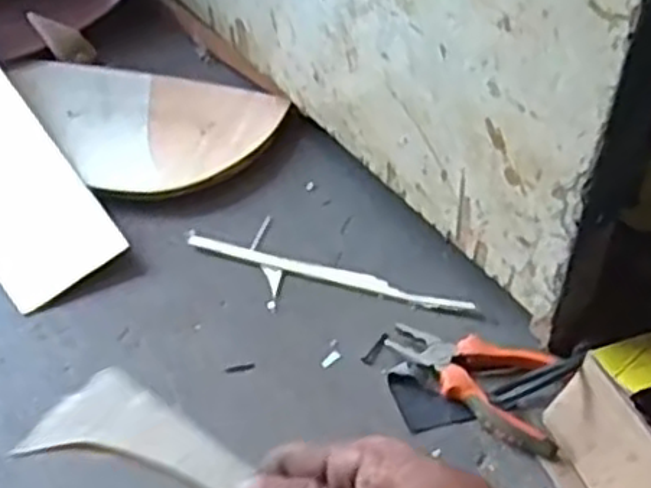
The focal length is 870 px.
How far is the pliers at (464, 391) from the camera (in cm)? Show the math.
Edge pixels: (394, 325), (556, 363)
True span across the view ≈ 13.6 cm
Span in pixels = √((556 - 394)² + (363 - 325)²) = 166 px
Depth = focal length × true span / span in pixels = 870 × 13.6 / 166 = 71.3 cm
